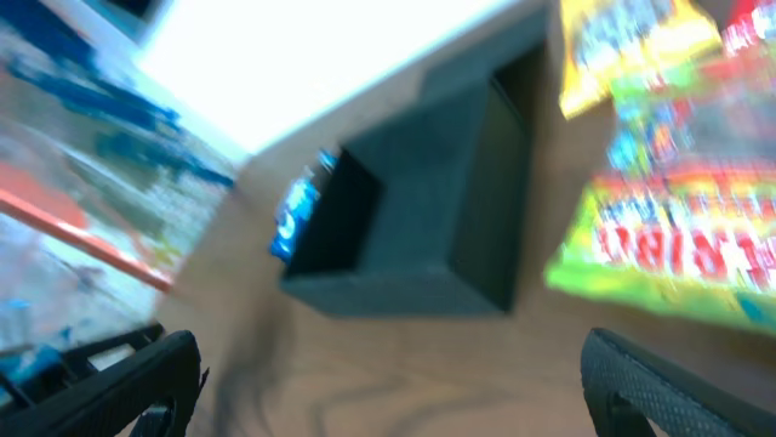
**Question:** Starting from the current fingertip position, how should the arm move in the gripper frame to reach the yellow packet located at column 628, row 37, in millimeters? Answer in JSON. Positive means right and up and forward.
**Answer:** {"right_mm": 195, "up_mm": 73, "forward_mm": 275}

